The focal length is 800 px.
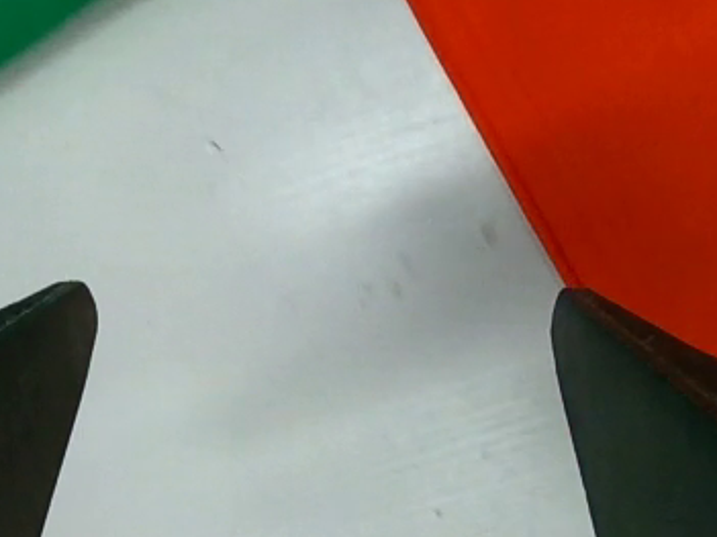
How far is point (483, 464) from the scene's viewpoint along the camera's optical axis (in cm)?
28.8

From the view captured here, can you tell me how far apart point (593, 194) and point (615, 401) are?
15.9cm

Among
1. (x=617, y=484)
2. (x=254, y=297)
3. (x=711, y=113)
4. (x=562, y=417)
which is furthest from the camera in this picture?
(x=254, y=297)

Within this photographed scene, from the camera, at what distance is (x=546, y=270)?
272 millimetres

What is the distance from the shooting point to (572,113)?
26.1cm

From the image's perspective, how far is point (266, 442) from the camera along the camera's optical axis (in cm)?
30.7

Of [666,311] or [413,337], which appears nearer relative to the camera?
[666,311]

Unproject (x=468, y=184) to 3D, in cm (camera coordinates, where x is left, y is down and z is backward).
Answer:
(-3.8, -2.9, -27.4)

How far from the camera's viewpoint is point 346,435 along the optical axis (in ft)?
0.981

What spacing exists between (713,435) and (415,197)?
0.199m

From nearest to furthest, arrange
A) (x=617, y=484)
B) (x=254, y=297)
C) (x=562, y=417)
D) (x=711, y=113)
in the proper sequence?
(x=617, y=484) → (x=711, y=113) → (x=562, y=417) → (x=254, y=297)

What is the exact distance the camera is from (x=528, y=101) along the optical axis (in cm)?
26.4

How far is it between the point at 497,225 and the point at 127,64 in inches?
5.96

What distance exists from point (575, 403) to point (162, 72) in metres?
0.215

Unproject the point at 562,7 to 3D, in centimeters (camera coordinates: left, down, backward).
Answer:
(-6.7, -8.6, -25.7)

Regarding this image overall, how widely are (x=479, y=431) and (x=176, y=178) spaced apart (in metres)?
0.145

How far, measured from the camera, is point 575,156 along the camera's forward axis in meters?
0.263

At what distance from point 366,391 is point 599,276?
0.301 feet

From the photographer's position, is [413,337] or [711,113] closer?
[711,113]

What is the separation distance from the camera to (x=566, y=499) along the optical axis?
0.282 meters

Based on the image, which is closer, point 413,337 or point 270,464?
point 413,337

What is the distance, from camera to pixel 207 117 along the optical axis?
29.4cm

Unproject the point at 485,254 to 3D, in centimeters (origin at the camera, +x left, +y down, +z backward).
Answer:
(-4.4, -0.5, -27.6)
